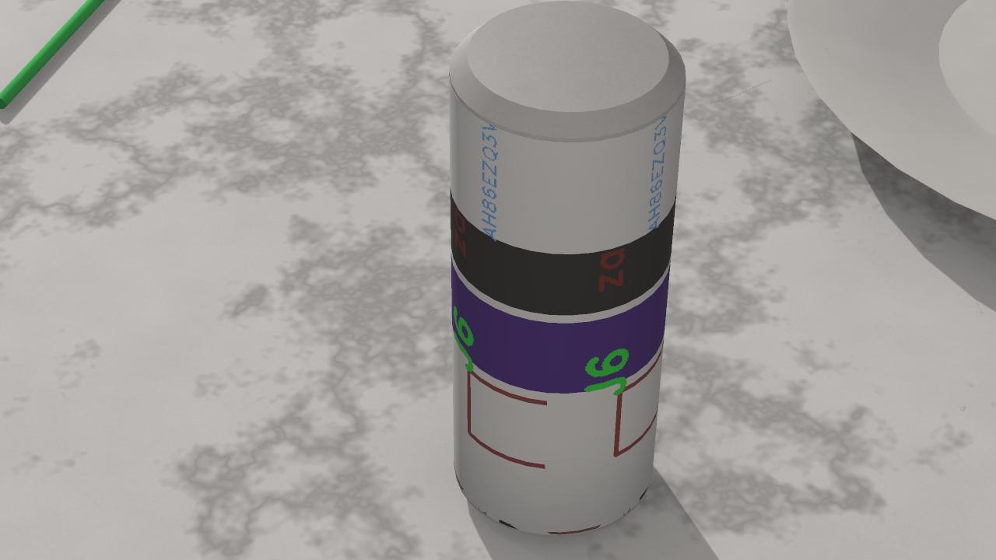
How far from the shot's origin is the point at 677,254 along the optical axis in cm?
57.0

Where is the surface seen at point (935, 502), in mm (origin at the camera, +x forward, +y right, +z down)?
(492, 116, 59)

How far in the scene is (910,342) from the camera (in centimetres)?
54.0

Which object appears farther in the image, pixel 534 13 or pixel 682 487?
pixel 682 487

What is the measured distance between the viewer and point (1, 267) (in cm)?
56.4

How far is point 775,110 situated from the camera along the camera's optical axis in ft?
2.066

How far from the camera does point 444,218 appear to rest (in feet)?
1.913

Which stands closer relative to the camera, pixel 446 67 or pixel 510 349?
pixel 510 349

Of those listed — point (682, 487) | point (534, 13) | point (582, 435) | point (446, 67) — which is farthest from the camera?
point (446, 67)

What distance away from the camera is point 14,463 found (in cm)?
50.0

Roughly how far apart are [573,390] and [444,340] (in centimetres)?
10.3

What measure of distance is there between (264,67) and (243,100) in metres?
0.021

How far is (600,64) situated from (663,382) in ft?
0.466

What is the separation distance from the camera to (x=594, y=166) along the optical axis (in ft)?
1.313

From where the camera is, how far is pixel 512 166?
0.403m

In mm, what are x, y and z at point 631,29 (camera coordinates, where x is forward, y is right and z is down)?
(420, 30, -57)

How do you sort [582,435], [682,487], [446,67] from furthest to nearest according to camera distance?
[446,67] > [682,487] > [582,435]

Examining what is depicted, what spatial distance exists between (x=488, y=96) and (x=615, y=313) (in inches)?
2.49

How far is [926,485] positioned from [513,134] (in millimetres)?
172

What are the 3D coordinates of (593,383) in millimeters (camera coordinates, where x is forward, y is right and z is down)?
(442, 23, 25)

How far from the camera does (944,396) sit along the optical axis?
0.523m

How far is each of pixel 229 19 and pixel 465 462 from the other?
257 mm
